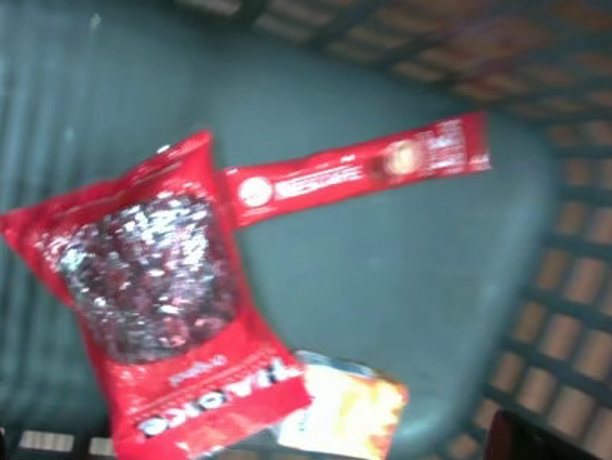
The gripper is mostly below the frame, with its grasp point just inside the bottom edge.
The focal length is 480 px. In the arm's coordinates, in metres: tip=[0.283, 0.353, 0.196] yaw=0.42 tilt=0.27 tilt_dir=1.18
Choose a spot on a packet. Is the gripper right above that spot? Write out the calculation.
Packet: at (123, 244)
Spot straight below the gripper: (184, 258)
Offset right in the picture ≈ -0.028 m
Offset up in the picture ≈ 0.008 m
Picture right, in the arm's axes = (cos(yaw), sin(yaw)) = (cos(0.42), sin(0.42)) = (0.913, 0.408)
Picture up, in the arm's axes = (-sin(yaw), cos(yaw)) = (-0.408, 0.913)
Move = offset right × picture right + offset up × picture up = -0.028 × (0.913, 0.408) + 0.008 × (-0.408, 0.913) = (-0.029, -0.004) m
New position = tip + move = (0.283, 0.353) + (-0.029, -0.004) = (0.254, 0.349) m
Distance to move = √((-0.029)² + (-0.004)²) = 0.029 m
Lined up (within 0.02 m)? 0.029 ≥ 0.02, so no
